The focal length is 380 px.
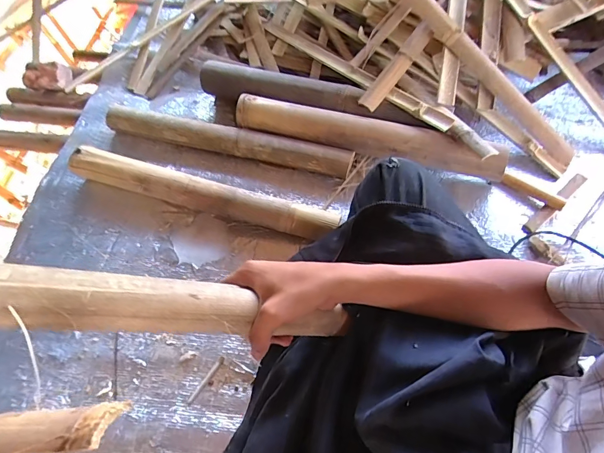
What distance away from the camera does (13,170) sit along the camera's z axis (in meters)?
1.381

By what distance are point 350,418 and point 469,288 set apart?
0.626ft

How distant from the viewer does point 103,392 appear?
600mm

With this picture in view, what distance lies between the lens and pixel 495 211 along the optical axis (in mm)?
679

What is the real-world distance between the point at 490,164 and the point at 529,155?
153 mm

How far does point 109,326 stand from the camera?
34.6cm

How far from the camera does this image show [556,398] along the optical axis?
0.374 m

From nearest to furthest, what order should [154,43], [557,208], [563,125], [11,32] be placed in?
[557,208] → [563,125] → [154,43] → [11,32]

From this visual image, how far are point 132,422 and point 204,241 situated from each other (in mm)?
297

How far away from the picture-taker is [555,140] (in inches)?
28.51

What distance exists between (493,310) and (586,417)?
4.98 inches

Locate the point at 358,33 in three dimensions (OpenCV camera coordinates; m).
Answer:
(0.122, -0.409, 0.797)

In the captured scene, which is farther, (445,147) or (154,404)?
(445,147)

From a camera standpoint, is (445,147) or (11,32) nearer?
(445,147)

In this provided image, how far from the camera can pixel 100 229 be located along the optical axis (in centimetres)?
72.5

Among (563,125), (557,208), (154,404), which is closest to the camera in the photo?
(154,404)

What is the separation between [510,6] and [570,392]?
2.322ft

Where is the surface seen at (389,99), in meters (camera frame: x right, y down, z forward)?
(0.169, -0.246, 0.720)

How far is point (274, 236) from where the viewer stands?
0.696m

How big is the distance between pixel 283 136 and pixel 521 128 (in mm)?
475

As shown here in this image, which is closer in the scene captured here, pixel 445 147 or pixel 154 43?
pixel 445 147

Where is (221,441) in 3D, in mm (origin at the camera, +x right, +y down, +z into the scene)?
(-114, 310, 557)

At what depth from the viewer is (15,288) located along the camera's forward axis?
309mm
